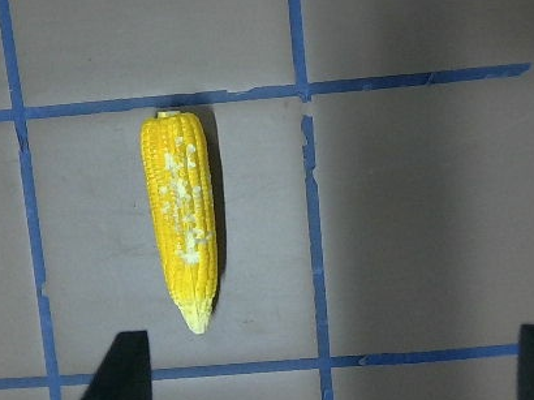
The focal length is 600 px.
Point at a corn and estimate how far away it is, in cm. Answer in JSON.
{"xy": [172, 142], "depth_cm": 45.7}
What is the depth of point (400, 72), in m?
0.493
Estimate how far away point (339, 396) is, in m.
0.526
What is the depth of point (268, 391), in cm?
52.7
